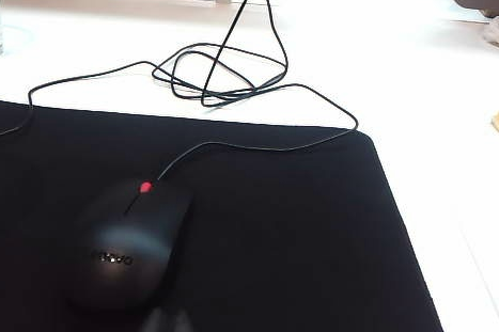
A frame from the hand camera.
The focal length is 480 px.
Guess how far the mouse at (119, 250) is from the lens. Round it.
25 cm.

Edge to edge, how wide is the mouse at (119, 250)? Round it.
6 cm.

